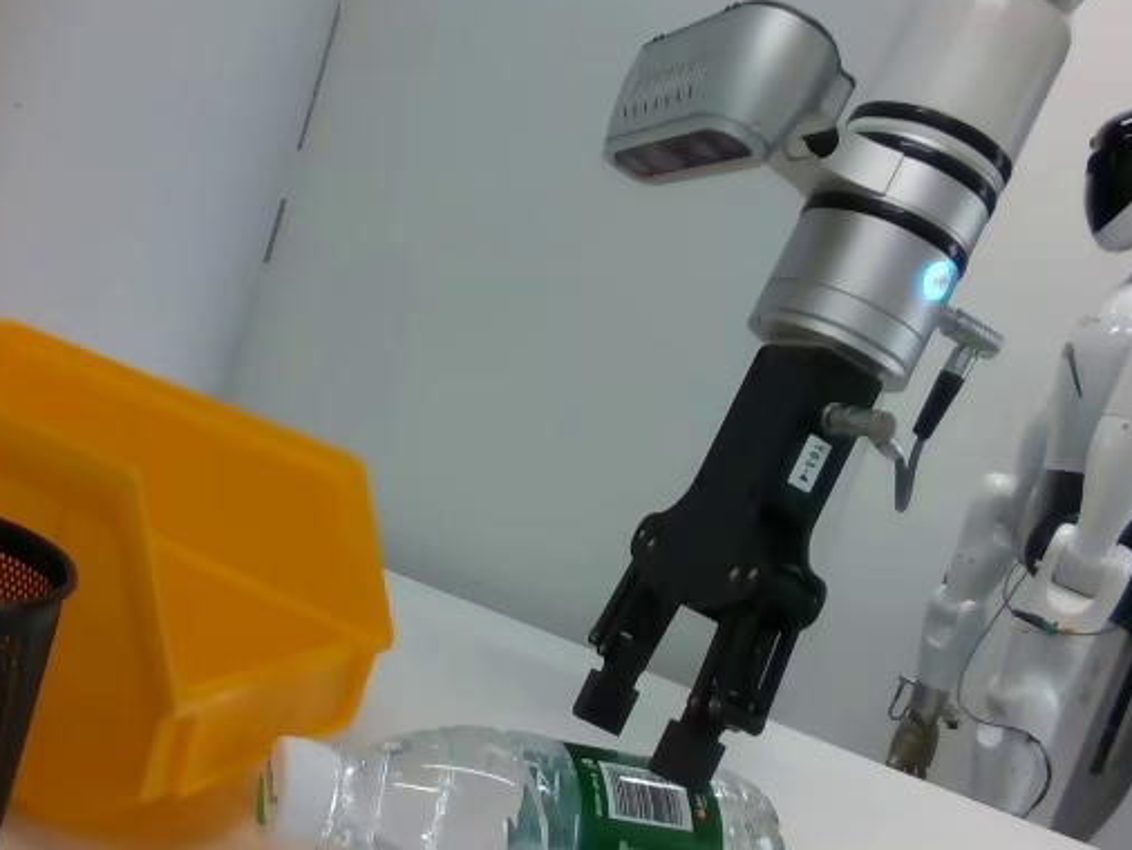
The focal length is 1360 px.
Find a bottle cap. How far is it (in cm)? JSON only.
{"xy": [300, 768], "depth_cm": 42.5}
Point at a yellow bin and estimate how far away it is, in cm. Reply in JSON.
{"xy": [227, 611], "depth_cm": 53.2}
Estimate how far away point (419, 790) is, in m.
0.435
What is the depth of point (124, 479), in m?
0.398
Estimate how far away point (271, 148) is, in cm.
85.7
